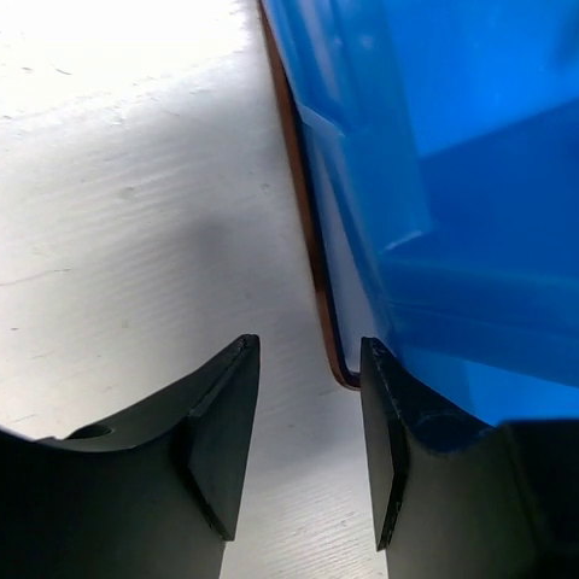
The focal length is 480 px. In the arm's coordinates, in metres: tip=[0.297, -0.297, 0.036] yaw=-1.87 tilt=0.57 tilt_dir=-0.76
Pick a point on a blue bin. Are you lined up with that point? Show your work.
Blue bin: pixel (518, 177)
Going straight down, the gripper lands at: (293, 318)
Gap right in the image ~ 0.052 m
Gap up in the image ~ 0.054 m
Image right, in the arm's axes = (cos(yaw), sin(yaw)) = (cos(-1.87), sin(-1.87)) = (-0.295, -0.956)
Image up, in the arm's axes = (-sin(yaw), cos(yaw)) = (0.956, -0.295)
Move = gap right * image right + gap up * image up = 0.052 * (-0.295, -0.956) + 0.054 * (0.956, -0.295) = (0.036, -0.066) m
Target = tip + move = (0.297, -0.297) + (0.036, -0.066) = (0.333, -0.363) m
Length of the move = sqrt(0.036**2 + (-0.066)**2) = 0.075 m
Lined up (within 0.02 m)? 0.075 >= 0.02, so no
